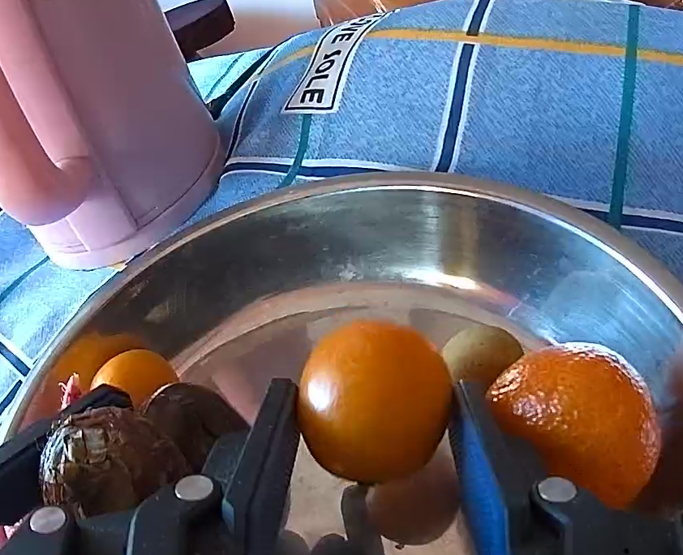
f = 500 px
<question>Quick one: depth of point (114, 335), in millimetres? Leave out the unit.</question>
<answer>180</answer>
<question>Depth ordering question: the steel bowl at pixel (447, 227) in front of the smooth orange at pixel (374, 399) relative to the camera? Return a boolean.</question>
<answer>false</answer>
<question>Report the depth value at point (457, 151). Report lengths in millimetres. Leave out the unit.</question>
<answer>218</answer>
<question>Camera-to-point (559, 387) range, in millimetres? Leave out the unit.</question>
<answer>103</answer>
<question>Depth estimate for point (5, 169), please. Report lengths in millimetres. Leave out the unit.</question>
<answer>154</answer>
<question>Need to know the nearer one: point (305, 21) or point (118, 233).</question>
<answer>point (118, 233)</answer>
